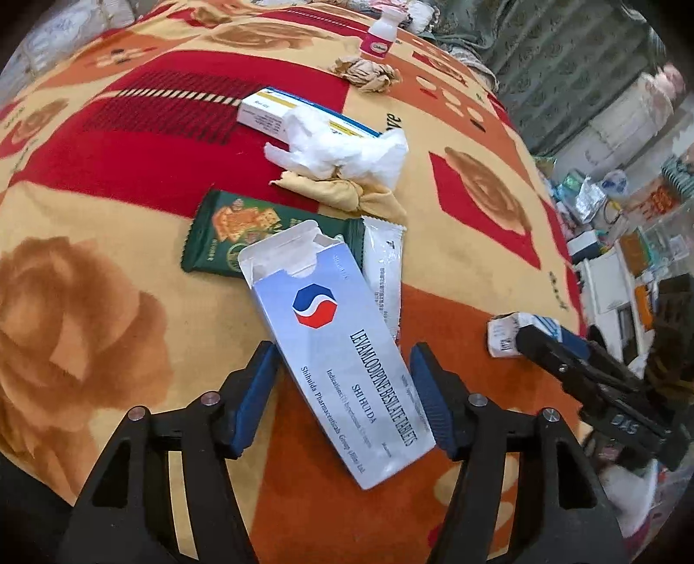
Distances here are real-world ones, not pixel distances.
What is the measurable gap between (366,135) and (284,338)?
0.162m

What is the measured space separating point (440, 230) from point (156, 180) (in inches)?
8.10

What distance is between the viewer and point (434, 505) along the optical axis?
11.2 cm

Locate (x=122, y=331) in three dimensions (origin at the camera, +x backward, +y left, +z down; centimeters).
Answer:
(-9.4, 10.6, 2.3)

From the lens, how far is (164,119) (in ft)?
0.477

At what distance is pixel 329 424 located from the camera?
0.322 feet

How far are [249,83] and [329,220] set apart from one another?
0.186m

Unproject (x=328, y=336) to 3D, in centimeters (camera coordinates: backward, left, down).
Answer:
(-10.3, 0.6, 2.1)

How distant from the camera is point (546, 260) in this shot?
26.2 cm

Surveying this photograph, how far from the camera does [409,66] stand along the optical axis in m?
0.369

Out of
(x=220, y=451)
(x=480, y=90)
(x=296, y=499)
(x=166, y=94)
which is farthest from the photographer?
(x=480, y=90)

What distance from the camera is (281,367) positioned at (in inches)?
4.67

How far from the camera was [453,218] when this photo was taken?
210mm

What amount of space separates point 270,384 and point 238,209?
0.088m

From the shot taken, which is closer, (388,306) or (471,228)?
(388,306)

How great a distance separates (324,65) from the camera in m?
0.255

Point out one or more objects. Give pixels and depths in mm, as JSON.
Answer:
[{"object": "white-and-blue medicine box", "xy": [276, 111], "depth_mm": 158}, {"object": "crumpled white tissue", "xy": [342, 149], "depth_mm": 139}, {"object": "white foil sachet", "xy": [384, 269], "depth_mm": 148}, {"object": "pale blue open-flapped tablet carton", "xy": [342, 347], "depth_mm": 104}, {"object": "dark green snack wrapper", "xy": [225, 237], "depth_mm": 121}, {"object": "beige crumpled paper wad", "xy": [367, 73], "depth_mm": 235}]

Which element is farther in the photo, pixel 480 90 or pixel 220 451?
pixel 480 90
